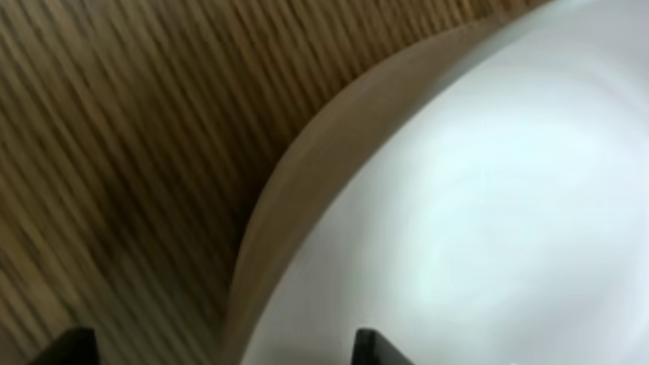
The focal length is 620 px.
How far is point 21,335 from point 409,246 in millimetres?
72

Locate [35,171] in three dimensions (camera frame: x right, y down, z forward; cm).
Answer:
(-4.8, -0.2, 9.6)

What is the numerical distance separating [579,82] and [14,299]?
0.347 feet

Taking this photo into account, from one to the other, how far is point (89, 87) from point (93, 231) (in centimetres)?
2.5

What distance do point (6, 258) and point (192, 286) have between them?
0.033 m

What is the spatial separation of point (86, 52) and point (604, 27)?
8.5 cm

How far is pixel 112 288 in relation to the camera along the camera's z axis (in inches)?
4.19

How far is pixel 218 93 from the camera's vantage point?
0.101 m

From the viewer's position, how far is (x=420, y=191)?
114mm

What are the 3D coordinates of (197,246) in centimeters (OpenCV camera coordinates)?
(-2.3, 1.1, 10.8)

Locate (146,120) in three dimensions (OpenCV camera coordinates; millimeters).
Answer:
(-30, -10, 99)

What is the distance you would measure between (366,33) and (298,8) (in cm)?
1.3

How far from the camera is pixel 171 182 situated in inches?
4.07

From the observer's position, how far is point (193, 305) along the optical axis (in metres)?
0.112

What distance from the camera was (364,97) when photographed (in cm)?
10.3

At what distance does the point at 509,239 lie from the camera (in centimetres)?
12.4

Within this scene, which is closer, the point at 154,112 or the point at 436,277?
the point at 154,112

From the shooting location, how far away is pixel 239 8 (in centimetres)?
9.8

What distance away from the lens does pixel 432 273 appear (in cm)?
12.2

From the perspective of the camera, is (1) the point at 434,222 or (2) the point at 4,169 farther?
(1) the point at 434,222
